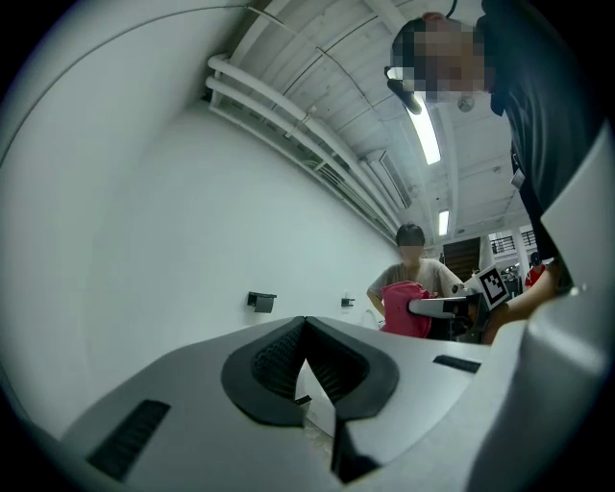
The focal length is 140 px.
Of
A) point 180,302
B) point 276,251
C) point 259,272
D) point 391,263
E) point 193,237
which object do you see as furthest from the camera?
point 391,263

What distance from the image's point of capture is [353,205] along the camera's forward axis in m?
2.15

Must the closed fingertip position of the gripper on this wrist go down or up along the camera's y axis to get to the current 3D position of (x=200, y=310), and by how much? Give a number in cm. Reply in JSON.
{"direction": "down", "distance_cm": 33.2}

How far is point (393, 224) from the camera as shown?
8.668ft

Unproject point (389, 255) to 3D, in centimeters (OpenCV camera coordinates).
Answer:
(201.5, 18.1, 316.9)

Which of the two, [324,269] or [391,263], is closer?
[324,269]

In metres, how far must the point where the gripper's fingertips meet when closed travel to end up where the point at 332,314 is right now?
1.54

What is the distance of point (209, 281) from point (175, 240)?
32.6cm

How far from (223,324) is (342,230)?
1.69 metres

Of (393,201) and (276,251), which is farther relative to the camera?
(393,201)

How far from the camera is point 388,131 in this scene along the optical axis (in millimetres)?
1320

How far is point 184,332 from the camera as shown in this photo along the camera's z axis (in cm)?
63.7

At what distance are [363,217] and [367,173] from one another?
2.708 feet

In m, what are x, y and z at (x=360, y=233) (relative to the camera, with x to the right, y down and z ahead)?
(0.918, -0.224, 2.293)

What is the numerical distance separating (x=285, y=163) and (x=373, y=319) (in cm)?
218.5

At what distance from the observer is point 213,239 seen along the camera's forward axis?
0.87 meters

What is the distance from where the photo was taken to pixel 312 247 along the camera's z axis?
147.2cm

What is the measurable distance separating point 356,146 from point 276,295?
1.97m

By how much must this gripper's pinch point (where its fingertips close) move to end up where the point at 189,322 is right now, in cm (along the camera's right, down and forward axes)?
(-69.1, 39.1, 56.1)

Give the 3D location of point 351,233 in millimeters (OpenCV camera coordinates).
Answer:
(681, -215, 2076)

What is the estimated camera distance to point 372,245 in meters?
2.54

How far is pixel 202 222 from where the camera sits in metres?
0.84

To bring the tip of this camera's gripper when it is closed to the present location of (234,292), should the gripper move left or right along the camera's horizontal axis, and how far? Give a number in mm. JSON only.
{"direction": "left", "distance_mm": 478}

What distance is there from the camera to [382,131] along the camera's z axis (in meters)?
1.34

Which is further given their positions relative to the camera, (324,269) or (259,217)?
(324,269)

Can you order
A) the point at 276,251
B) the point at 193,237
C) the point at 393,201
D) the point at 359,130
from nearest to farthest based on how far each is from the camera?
the point at 193,237 < the point at 276,251 < the point at 359,130 < the point at 393,201

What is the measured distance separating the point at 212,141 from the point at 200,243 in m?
0.89
